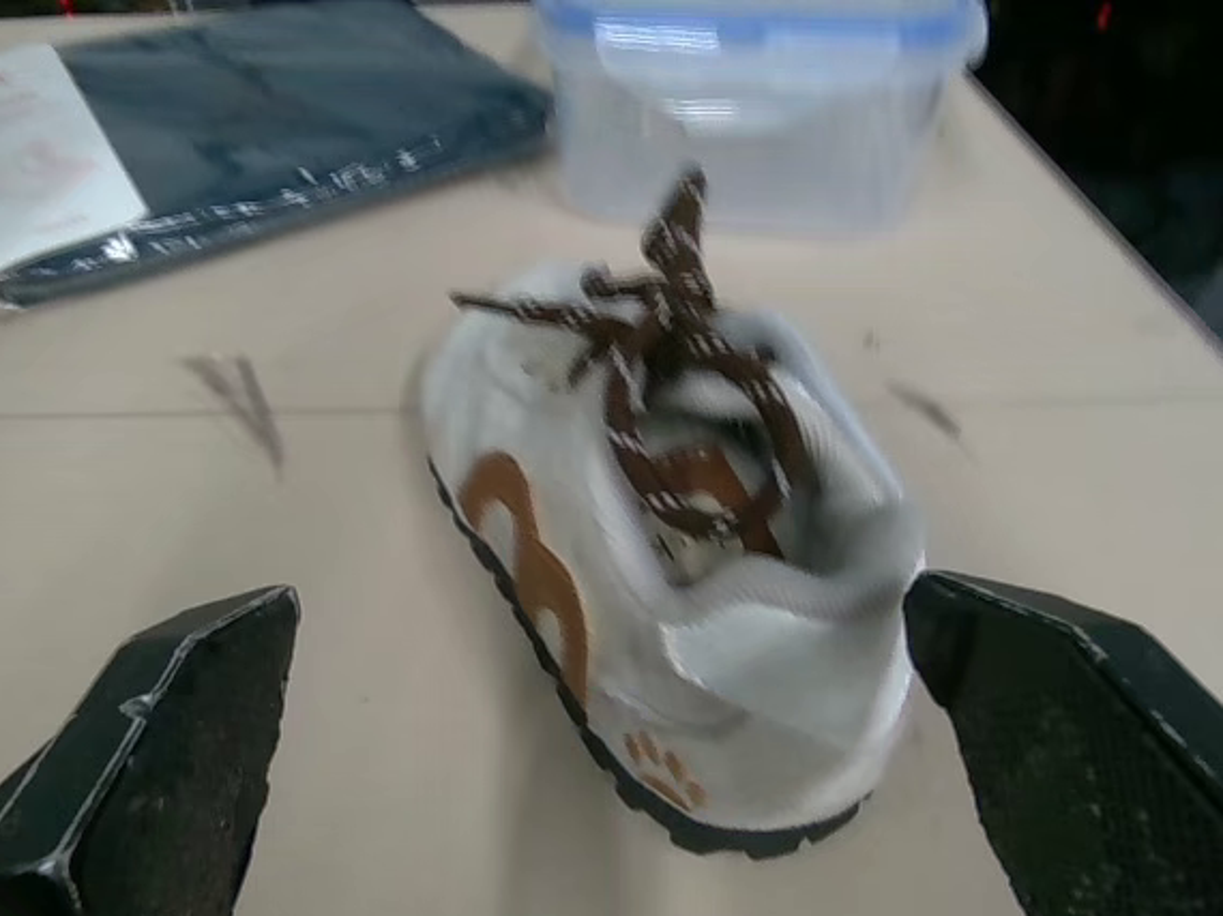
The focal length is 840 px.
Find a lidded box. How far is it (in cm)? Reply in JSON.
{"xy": [762, 106], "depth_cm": 25.6}
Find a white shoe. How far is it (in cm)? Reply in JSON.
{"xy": [754, 646], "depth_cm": 12.1}
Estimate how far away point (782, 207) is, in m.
0.286
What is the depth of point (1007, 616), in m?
0.081
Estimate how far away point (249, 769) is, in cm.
8.5
